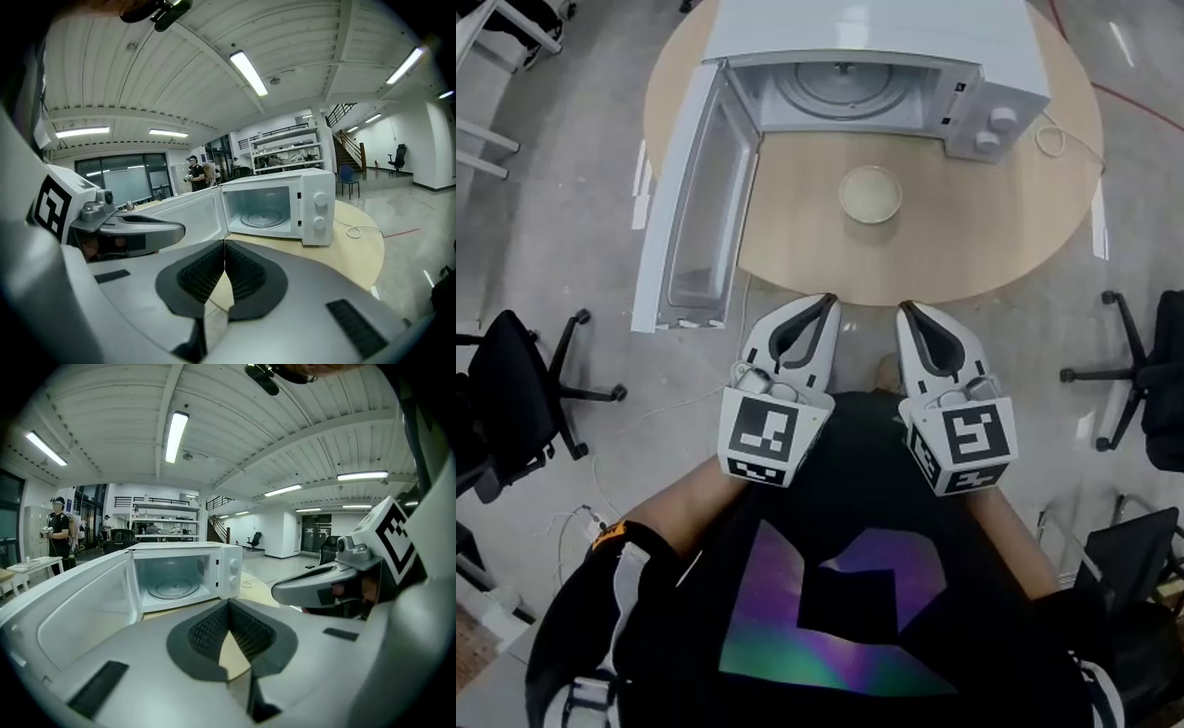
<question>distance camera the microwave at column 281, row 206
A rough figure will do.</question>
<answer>58 centimetres</answer>
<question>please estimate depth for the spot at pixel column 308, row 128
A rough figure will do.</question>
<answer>213 centimetres</answer>
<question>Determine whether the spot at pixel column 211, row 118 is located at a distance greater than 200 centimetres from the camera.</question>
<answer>yes</answer>
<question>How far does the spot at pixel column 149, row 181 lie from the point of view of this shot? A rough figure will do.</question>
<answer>364 centimetres</answer>
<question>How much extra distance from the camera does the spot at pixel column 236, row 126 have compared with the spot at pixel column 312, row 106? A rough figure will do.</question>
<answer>146 centimetres</answer>
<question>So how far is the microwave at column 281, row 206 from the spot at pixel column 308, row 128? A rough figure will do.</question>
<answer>284 centimetres</answer>
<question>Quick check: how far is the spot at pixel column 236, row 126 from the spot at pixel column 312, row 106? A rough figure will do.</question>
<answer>254 centimetres</answer>
